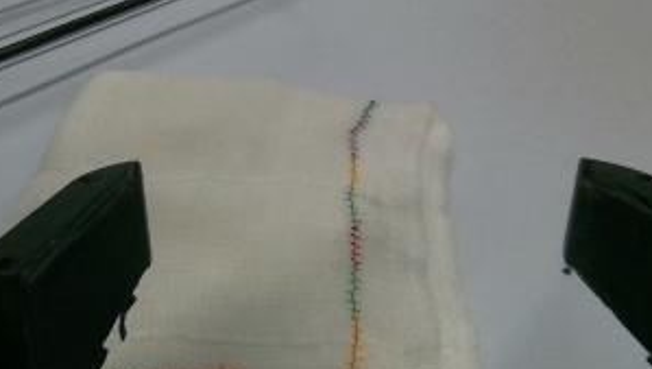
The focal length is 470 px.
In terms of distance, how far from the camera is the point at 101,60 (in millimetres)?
196

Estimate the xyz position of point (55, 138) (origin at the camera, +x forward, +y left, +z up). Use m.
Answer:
(0.165, 0.098, 0.017)

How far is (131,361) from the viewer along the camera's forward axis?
12.2cm

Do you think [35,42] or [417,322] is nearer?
[417,322]

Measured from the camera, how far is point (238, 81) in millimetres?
189

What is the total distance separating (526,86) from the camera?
0.715ft

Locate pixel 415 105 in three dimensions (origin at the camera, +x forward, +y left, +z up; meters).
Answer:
(0.201, -0.038, 0.034)

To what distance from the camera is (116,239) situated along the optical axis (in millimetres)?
78

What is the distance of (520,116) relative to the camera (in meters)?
0.206

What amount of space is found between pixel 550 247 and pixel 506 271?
21 mm

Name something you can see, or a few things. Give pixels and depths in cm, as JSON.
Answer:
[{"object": "cloth", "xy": [282, 252], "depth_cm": 14.4}]

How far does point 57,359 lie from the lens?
64 mm

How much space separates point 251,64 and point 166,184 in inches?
3.01

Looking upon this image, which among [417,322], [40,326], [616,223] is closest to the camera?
[40,326]

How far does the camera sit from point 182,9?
22.0 centimetres

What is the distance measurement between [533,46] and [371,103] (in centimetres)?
9.9

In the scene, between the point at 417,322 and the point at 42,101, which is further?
the point at 42,101
